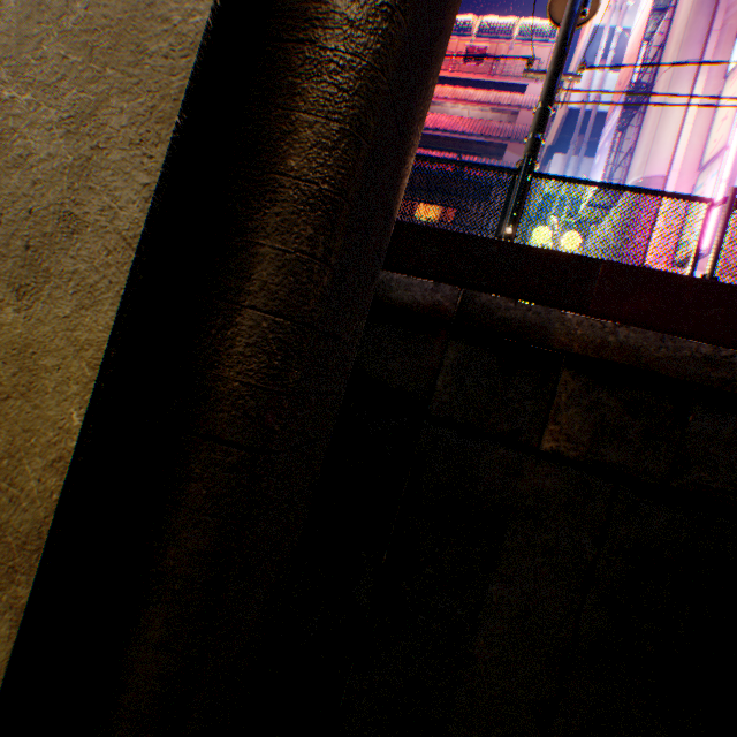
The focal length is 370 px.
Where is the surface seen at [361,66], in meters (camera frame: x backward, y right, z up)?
(-2.18, -0.04, 1.78)

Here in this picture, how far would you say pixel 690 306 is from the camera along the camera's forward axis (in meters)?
3.84

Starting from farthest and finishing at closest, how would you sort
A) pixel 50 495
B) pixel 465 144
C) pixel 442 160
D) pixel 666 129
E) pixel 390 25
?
pixel 465 144
pixel 666 129
pixel 442 160
pixel 390 25
pixel 50 495

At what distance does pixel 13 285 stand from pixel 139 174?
0.96 meters

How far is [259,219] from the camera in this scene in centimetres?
217

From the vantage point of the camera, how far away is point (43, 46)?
6.98ft

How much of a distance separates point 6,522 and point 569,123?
2752 centimetres

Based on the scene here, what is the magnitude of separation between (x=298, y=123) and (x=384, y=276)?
7.03ft

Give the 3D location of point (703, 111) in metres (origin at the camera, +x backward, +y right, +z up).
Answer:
(-13.37, 12.13, 9.34)

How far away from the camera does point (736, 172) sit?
12742mm

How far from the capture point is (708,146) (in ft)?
41.5

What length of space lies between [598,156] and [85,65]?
2078 centimetres

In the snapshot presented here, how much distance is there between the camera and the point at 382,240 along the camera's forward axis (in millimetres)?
3105

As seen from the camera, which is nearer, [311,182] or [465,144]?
[311,182]

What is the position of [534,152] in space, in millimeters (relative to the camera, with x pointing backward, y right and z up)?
(-4895, 2210, 2868)

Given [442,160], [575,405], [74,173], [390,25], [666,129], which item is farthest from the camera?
[666,129]

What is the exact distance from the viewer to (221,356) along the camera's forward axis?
2.15 m

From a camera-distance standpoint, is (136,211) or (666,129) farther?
(666,129)

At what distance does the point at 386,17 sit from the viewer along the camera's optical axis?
220 centimetres

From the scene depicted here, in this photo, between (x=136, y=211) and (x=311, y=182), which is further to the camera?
(x=311, y=182)

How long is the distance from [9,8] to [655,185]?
17.6 metres

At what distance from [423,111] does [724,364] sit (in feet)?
11.7

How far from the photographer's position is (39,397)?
1.93 meters
